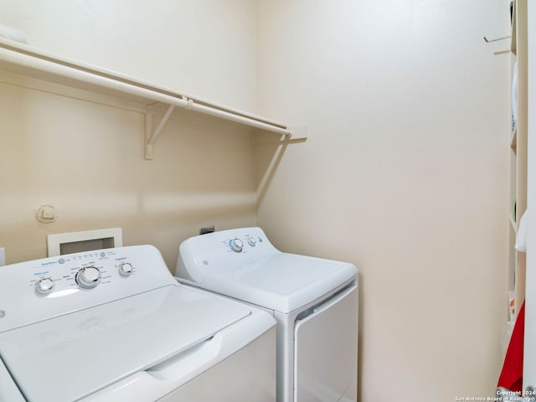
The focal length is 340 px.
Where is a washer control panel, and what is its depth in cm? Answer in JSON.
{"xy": [80, 271], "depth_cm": 127.7}
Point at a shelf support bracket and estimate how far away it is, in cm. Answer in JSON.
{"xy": [156, 132], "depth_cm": 163.2}
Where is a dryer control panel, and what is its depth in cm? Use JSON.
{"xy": [222, 252], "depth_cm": 171.6}
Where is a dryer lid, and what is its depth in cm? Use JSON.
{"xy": [280, 280], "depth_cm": 144.4}
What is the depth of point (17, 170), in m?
1.320
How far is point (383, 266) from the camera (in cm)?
178.5
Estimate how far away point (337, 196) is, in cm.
192.7
